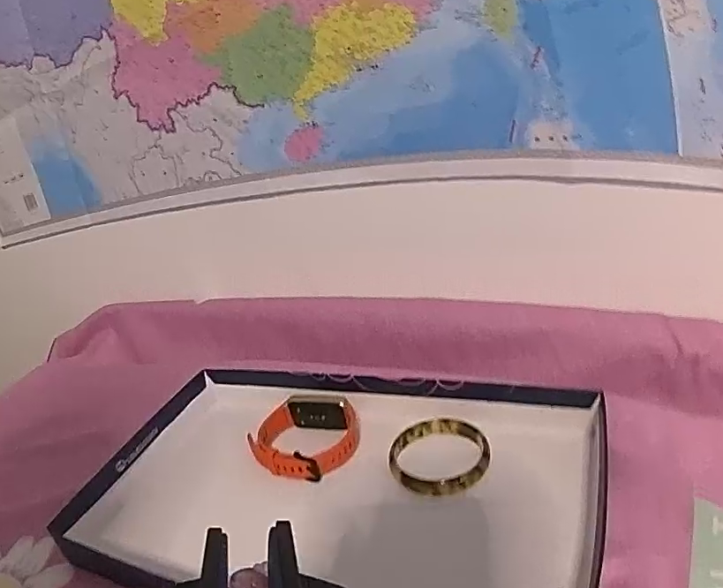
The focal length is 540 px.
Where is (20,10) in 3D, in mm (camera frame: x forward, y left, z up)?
(453, 339, 340)

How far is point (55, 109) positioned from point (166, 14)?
0.192 metres

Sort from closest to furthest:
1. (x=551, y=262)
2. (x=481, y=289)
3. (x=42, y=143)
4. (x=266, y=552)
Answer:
(x=266, y=552) → (x=551, y=262) → (x=481, y=289) → (x=42, y=143)

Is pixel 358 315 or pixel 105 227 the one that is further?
pixel 105 227

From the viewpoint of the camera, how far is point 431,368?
0.427m

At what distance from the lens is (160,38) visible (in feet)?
1.384

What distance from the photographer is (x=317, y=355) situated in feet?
1.537

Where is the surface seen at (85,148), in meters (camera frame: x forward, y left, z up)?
(0.512, 0.281, 0.168)

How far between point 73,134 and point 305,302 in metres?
0.314

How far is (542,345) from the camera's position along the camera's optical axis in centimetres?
38.8

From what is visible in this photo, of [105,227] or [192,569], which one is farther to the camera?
[105,227]

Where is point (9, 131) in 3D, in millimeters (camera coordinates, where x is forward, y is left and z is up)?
(543, 408, 224)

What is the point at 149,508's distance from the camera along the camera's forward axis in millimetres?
313

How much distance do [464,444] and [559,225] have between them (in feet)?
0.558

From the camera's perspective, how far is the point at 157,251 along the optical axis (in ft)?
1.758

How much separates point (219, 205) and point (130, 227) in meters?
0.125

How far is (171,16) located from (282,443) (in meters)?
0.366

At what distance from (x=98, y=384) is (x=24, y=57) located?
385 millimetres

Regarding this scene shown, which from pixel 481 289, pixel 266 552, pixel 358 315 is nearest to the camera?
pixel 266 552

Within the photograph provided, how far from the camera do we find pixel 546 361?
0.387 meters

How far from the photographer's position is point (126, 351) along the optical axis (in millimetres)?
564

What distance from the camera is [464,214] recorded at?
400 mm

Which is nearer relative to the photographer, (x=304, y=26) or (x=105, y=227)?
(x=304, y=26)
